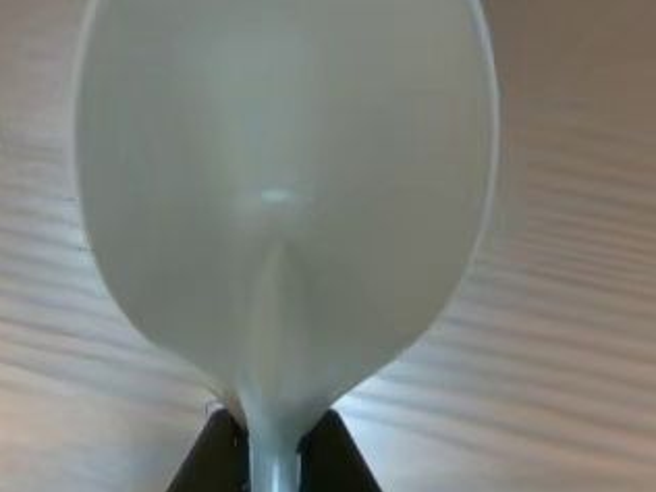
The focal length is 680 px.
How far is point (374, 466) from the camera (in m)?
0.20
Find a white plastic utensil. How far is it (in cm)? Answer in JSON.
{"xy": [287, 111], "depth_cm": 14.0}
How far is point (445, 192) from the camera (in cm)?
15.5
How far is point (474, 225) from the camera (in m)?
0.16
